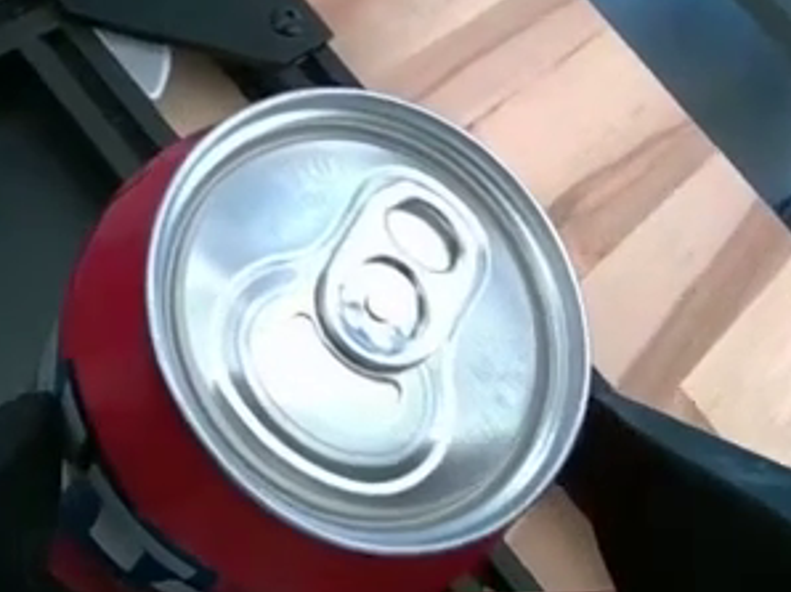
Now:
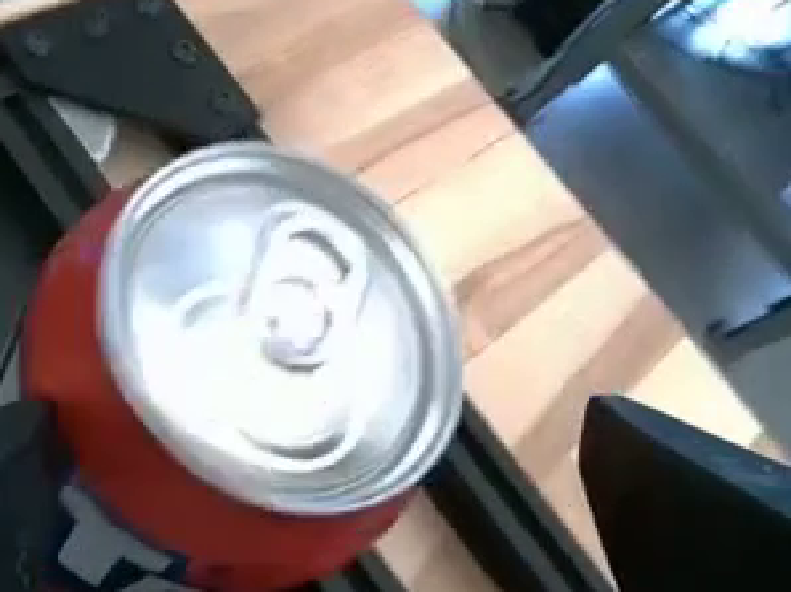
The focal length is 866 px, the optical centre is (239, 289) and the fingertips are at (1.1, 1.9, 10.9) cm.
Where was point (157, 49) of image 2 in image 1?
out of view
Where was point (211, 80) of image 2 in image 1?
out of view
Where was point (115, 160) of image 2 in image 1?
[173, 96]
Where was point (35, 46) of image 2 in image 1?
out of view
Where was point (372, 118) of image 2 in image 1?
[450, 24]
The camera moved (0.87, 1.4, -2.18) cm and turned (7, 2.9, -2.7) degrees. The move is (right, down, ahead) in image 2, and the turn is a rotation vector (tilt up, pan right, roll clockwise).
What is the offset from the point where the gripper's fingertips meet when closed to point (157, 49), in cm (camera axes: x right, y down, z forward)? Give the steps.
In image 1: out of view, so can't triangulate
Depth by eye ≈ 27.0 cm
Right of the camera = (x - centre x) * depth / focal length = (157 - 239) * 27.0 / 866 = -2.6 cm
Down from the camera = (y - centre y) * depth / focal length = (49 - 289) * 27.0 / 866 = -7.5 cm
From the fingertips = (right, down, depth) - fingertips = (-2.6, -7.5, 27.0) - (1.1, 1.9, 10.9) = (-3.7, -9.4, 16.1) cm
Between the fingers? no
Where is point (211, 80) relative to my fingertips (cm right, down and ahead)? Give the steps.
In image 1: out of view, so can't triangulate
Depth by eye ≈ 27.1 cm
Right of the camera = (x - centre x) * depth / focal length = (211 - 239) * 27.1 / 866 = -0.9 cm
Down from the camera = (y - centre y) * depth / focal length = (80 - 289) * 27.1 / 866 = -6.5 cm
From the fingertips = (right, down, depth) - fingertips = (-0.9, -6.5, 27.1) - (1.1, 1.9, 10.9) = (-2.0, -8.4, 16.2) cm
Between the fingers? no
